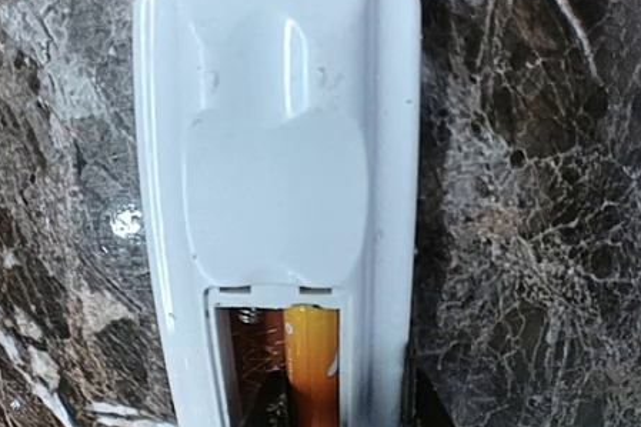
Q1. How much lateral travel brings the tool tip in line with the thin orange-red cylindrical battery at (x=310, y=327) in centimeters?
A1. Left: 0.6 cm

Q2. In the hand cam, gripper up or down to aim squarely at the thin orange-red cylindrical battery at (x=310, y=327)?
A2. Up

Q3. How far does the thin orange-red cylindrical battery at (x=310, y=327) lie from the point of view of this shot in centimeters?
A3. About 8.0 cm

